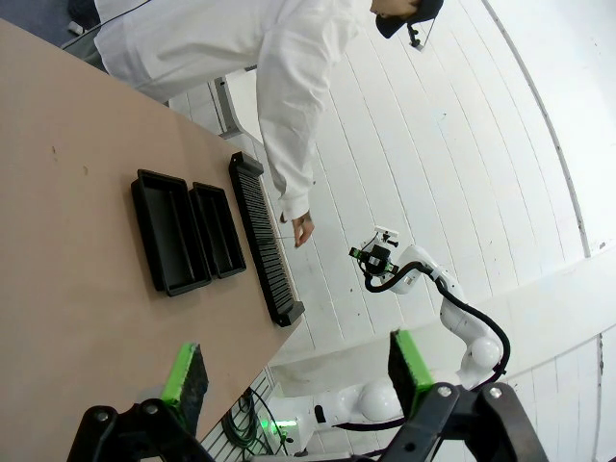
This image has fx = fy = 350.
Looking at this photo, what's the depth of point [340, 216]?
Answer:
It's roughly 2.12 meters from the lens.
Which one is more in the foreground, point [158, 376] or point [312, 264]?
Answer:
It's point [158, 376].
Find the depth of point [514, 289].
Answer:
It's 1.81 meters away.
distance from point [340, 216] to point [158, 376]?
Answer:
Roughly 1.78 meters.
